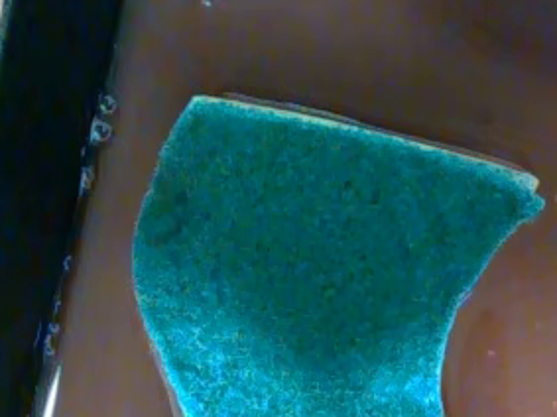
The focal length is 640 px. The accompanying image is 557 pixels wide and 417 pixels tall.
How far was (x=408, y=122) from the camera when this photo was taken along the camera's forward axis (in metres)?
0.14

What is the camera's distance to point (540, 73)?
0.440 feet

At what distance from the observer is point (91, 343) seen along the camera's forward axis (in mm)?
145

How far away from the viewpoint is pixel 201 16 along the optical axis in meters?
0.14

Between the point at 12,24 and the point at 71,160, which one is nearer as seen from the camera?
the point at 12,24

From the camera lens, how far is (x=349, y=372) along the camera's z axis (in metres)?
0.12

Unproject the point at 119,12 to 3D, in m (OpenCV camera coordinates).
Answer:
(-0.033, -0.041, 0.140)

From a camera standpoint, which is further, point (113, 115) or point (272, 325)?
point (113, 115)

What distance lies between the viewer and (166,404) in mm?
145

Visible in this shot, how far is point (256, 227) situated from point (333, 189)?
0.052ft

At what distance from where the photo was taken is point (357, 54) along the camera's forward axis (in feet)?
0.45

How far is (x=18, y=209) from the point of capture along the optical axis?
0.12 m

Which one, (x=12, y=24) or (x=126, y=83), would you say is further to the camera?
(x=126, y=83)

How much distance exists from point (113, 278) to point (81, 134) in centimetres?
3.2

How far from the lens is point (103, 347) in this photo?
0.476 ft

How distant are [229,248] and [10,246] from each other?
0.134ft

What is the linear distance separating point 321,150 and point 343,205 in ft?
0.04

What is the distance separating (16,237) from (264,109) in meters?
0.06

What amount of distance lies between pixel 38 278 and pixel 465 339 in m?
0.09

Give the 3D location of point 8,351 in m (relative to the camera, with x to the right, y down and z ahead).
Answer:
(-0.054, 0.029, 0.131)

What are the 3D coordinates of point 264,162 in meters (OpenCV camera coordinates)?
(-0.002, -0.008, 0.121)
